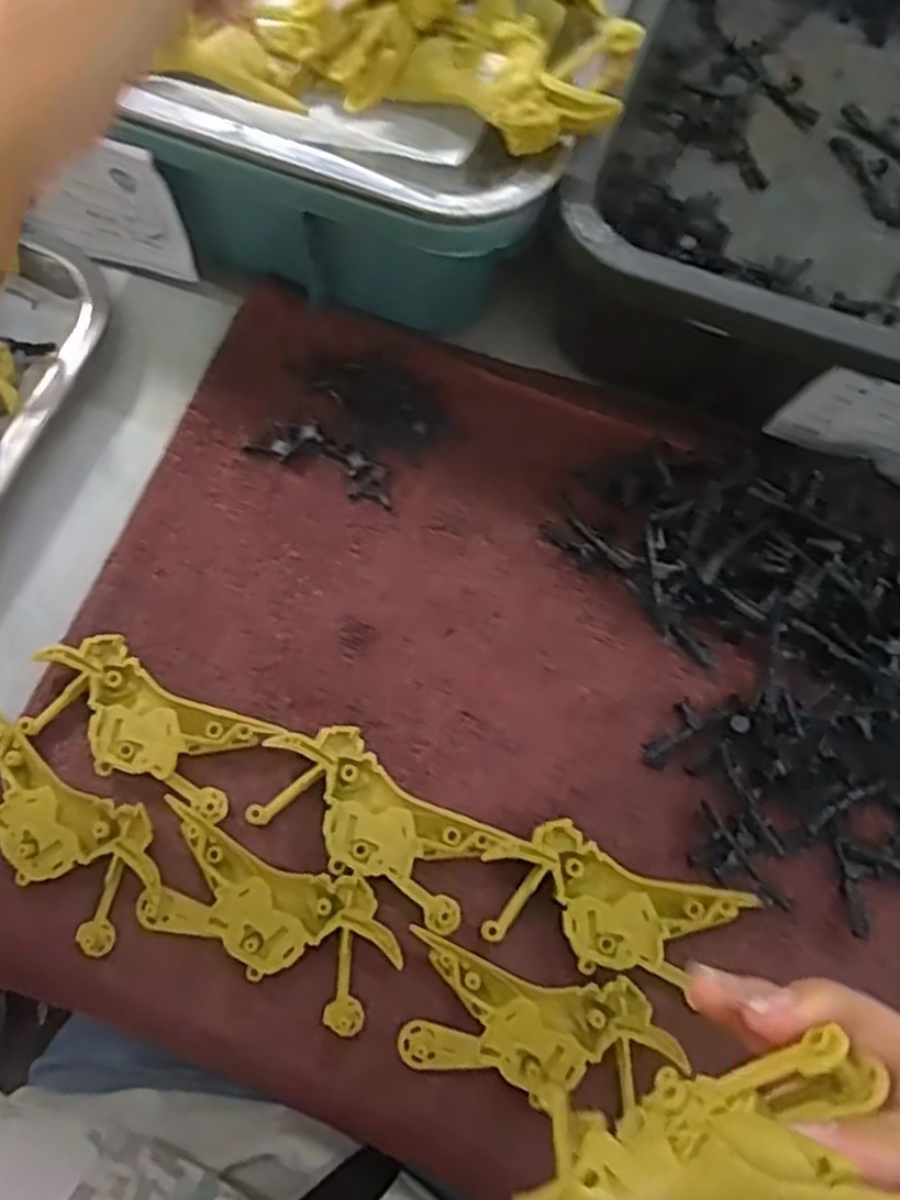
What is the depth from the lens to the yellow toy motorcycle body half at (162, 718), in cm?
36.0
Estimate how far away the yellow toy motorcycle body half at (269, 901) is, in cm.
33.9
